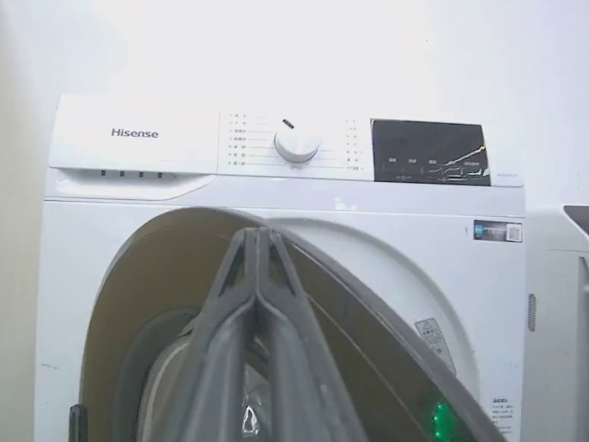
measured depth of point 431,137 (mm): 504
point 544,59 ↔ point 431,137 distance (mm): 742
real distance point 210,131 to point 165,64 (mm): 571
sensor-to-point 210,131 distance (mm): 446
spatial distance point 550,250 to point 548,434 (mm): 379
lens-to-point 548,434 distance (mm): 779
